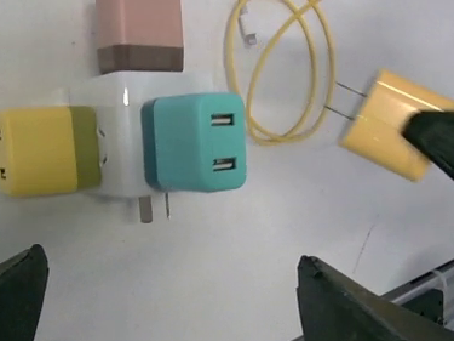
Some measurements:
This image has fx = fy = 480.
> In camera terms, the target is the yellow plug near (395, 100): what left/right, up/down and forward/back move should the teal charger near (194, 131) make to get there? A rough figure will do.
Right 9 centimetres, up 2 centimetres, forward 3 centimetres.
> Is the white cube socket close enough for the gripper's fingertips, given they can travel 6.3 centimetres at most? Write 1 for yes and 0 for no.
0
